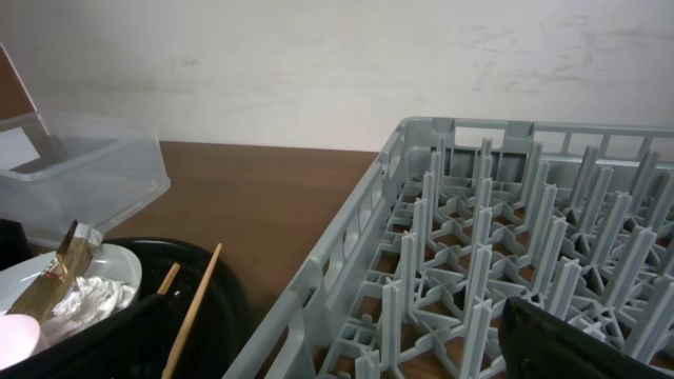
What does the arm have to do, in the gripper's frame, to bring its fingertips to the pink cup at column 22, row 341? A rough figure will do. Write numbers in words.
nineteen centimetres to the left, then ten centimetres down, then eight centimetres forward
